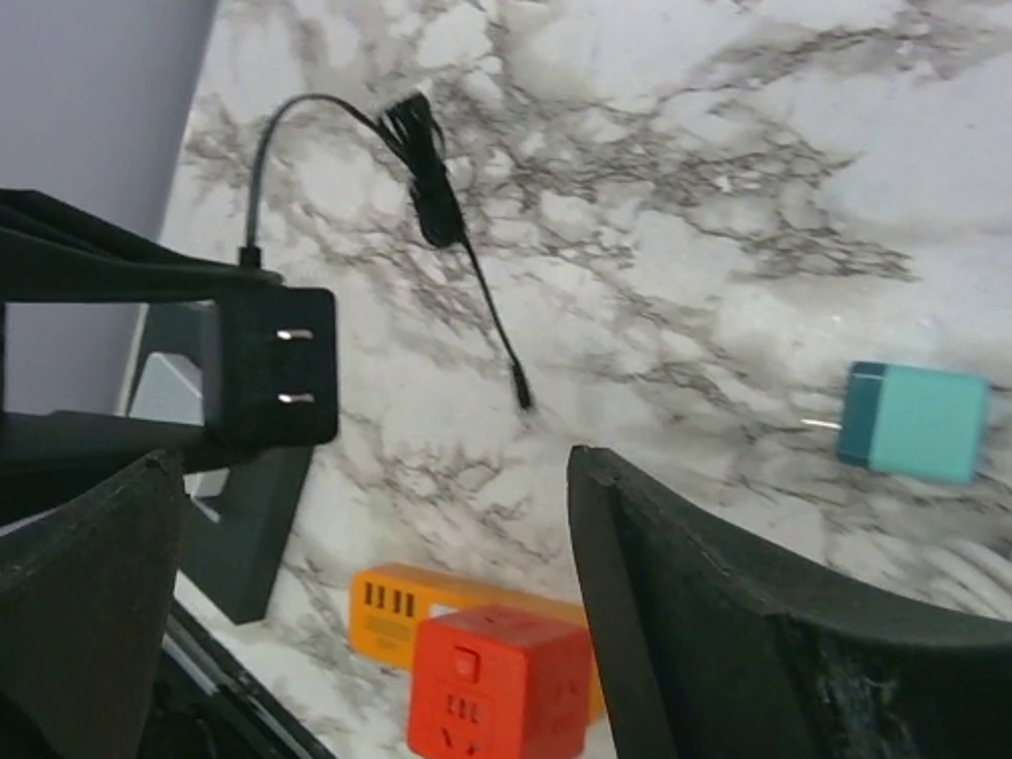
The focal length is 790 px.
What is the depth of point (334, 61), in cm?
55.3
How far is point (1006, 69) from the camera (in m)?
0.301
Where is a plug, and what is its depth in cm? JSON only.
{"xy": [270, 358], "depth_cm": 17.0}
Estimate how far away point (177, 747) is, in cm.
54.9
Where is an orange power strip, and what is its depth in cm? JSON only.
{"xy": [394, 597], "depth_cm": 44.1}
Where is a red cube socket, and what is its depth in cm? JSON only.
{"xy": [500, 673], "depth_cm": 32.4}
